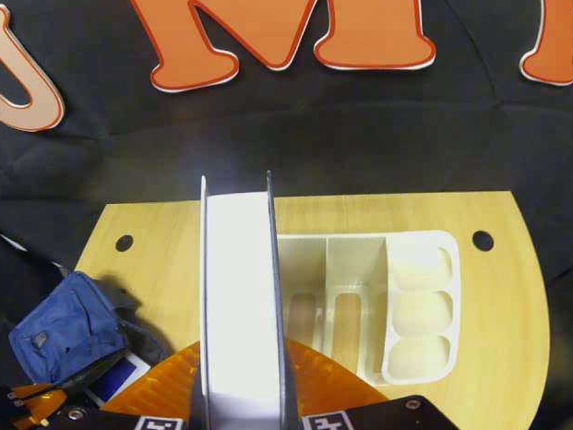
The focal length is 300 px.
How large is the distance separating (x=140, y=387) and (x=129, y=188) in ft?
2.179

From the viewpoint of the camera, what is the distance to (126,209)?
73.7cm

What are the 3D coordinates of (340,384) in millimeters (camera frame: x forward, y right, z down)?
(93, 23, 71)

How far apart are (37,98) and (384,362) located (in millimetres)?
680

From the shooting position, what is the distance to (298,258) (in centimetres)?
45.2

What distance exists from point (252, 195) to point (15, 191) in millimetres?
820

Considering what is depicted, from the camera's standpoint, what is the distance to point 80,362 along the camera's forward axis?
14.80 inches

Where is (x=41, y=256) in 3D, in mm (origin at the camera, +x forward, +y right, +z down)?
(704, -775, 159)

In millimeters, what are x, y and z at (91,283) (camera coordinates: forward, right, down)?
(477, -375, 157)

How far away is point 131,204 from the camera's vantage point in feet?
2.434

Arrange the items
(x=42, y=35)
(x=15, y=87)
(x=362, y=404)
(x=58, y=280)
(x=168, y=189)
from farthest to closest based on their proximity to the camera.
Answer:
(x=58, y=280), (x=168, y=189), (x=15, y=87), (x=42, y=35), (x=362, y=404)

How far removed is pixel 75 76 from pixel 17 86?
0.433 feet

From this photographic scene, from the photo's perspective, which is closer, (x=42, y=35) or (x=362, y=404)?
(x=362, y=404)

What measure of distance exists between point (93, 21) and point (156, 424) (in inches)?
16.71

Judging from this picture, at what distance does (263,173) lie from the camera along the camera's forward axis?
58.3 centimetres

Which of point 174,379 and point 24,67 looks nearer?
point 174,379

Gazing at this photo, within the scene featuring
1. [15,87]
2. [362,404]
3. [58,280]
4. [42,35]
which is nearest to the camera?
[362,404]

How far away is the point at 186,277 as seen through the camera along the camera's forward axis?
1.946ft

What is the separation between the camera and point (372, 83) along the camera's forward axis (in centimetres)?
34.8

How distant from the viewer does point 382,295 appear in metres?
0.407

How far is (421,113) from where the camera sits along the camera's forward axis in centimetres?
39.7

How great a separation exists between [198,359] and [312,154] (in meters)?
0.454

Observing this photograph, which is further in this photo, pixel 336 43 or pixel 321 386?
pixel 336 43
